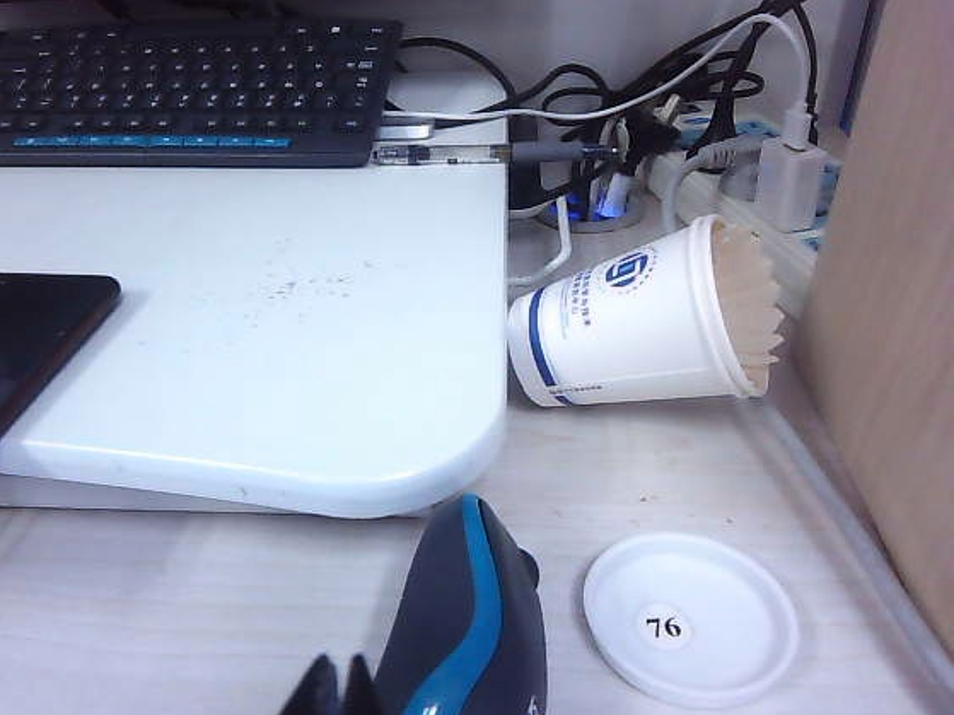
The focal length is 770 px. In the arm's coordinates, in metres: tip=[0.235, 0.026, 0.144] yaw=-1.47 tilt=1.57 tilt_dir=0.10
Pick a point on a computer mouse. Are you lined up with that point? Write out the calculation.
Computer mouse: at (468, 647)
Going straight down, the gripper lands: below the picture
Gap right in the picture ≈ 0.016 m
Gap up in the picture ≈ 0.075 m
Picture right, in the arm's axes = (cos(yaw), sin(yaw)) = (cos(-1.47), sin(-1.47)) = (0.101, -0.995)
Picture up, in the arm's axes = (-sin(yaw), cos(yaw)) = (0.995, 0.101)
Move = gap right × picture right + gap up × picture up = 0.016 × (0.101, -0.995) + 0.075 × (0.995, 0.101) = (0.076, -0.008) m
New position = tip + move = (0.235, 0.026) + (0.076, -0.008) = (0.311, 0.018) m
Distance to move = √(0.076² + (-0.008)²) = 0.076 m
Lined up (within 0.02 m)? 0.076 ≥ 0.02, so no
